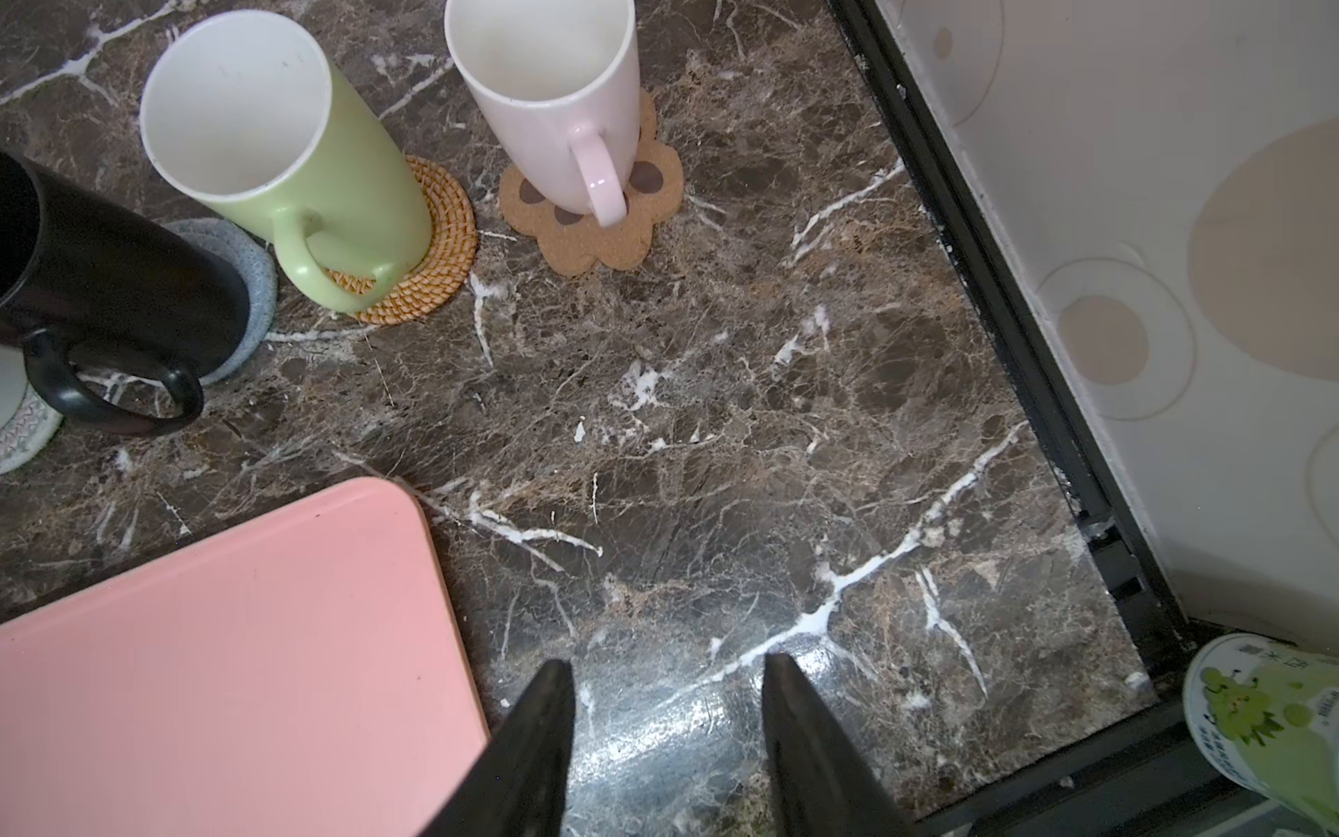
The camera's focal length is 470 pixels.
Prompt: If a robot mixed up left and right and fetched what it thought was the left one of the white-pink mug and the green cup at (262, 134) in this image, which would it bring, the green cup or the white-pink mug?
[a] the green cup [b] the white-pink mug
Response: [b] the white-pink mug

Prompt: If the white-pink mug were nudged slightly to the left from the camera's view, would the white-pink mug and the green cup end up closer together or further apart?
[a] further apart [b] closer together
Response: [b] closer together

